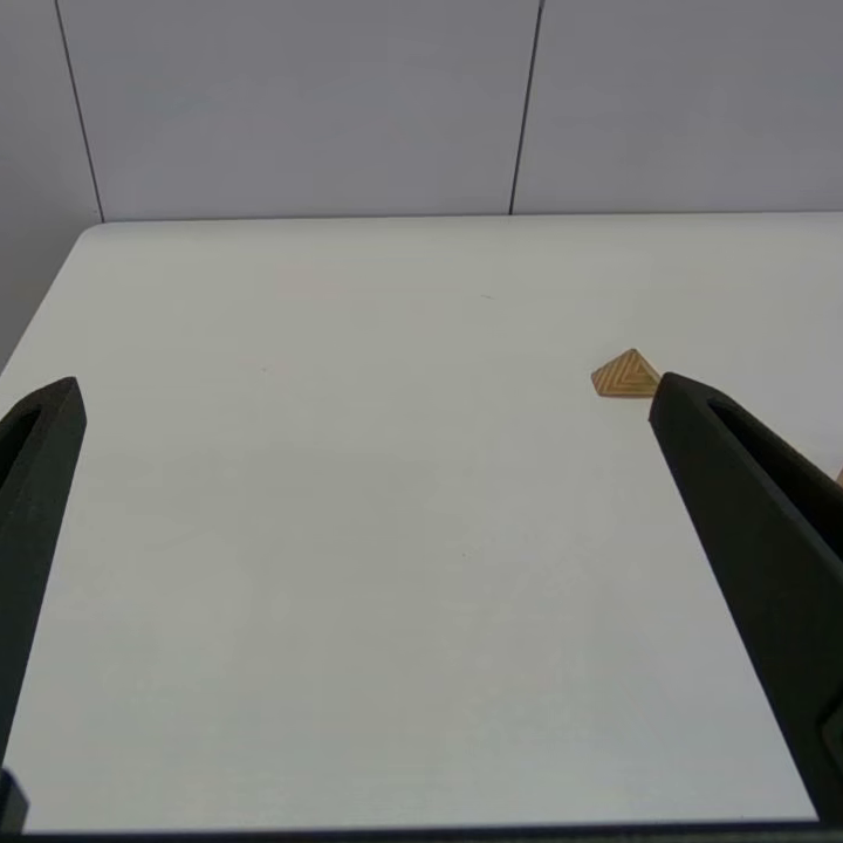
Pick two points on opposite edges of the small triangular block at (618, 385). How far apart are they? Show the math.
True span ≈ 3.7 cm
Edge pixels: (602, 396), (650, 366)
Span in the image = √((650 − 602)² + (396 − 366)²) = 57 px
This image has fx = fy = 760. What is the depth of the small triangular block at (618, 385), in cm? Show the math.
Distance = focal length × true span / span in the image = 760 × 3.7 / 57 = 49.3 cm
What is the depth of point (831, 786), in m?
0.08
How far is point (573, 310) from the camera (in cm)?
59.6
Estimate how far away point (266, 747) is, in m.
0.33
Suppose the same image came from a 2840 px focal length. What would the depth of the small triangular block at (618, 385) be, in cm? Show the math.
Distance = focal length × true span / span in the image = 2840 × 3.7 / 57 = 184.4 cm
